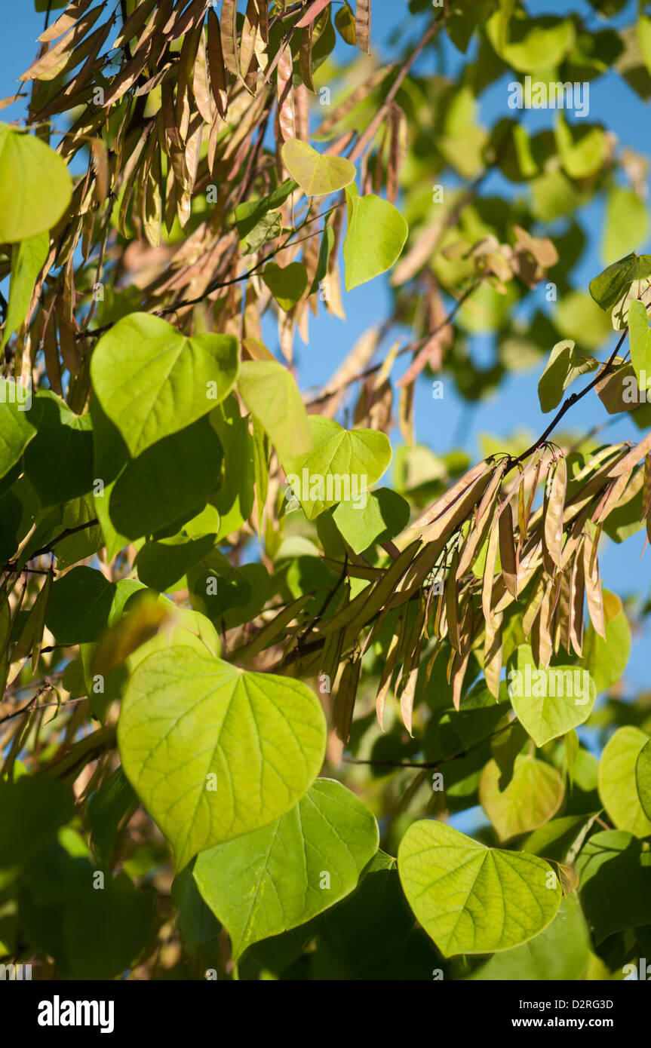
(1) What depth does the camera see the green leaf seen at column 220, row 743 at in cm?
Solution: 50.0 cm.
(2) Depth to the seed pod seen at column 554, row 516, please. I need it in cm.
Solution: 58.1 cm.
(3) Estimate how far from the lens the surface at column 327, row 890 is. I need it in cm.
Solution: 54.0 cm.
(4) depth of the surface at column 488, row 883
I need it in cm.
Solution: 57.0 cm.
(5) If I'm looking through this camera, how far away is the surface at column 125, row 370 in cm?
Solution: 51.2 cm.
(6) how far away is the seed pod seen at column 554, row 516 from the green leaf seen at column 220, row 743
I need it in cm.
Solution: 22.2 cm.
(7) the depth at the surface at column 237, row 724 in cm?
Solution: 50.7 cm.
